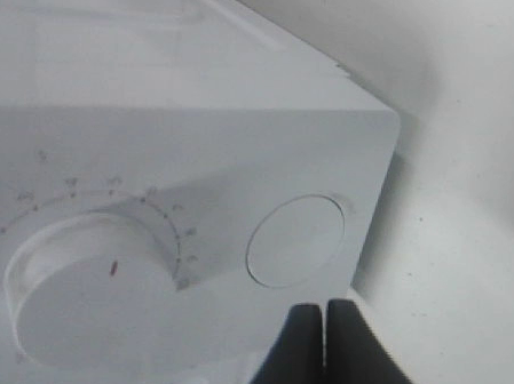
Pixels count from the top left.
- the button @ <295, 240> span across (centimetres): 3.5
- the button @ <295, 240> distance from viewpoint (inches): 7.0
